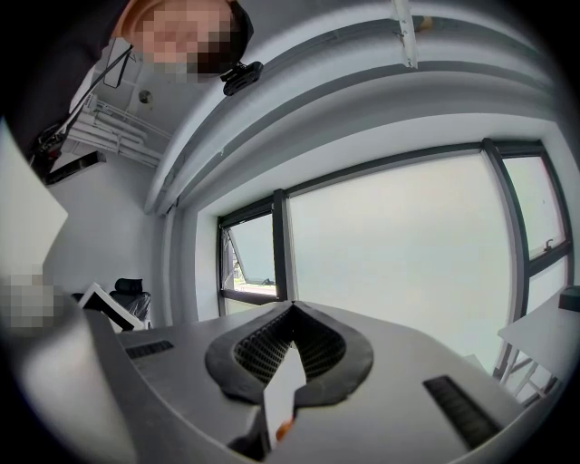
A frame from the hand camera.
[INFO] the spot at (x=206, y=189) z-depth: 1248 mm
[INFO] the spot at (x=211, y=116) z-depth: 683 mm
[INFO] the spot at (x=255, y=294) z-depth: 1049 mm
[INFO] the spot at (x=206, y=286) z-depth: 1219 mm
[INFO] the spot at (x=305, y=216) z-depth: 1008 mm
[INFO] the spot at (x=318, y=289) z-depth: 891 mm
